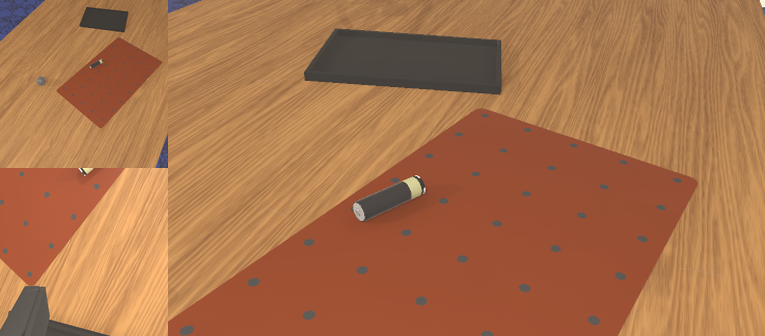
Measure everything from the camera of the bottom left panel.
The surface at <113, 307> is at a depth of 35 cm.
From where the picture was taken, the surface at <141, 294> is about 34 cm away.
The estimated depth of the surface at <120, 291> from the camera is 35 cm.
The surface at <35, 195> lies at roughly 38 cm from the camera.
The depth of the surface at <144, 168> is 34 cm.
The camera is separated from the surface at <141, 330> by 34 cm.
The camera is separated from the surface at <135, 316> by 34 cm.
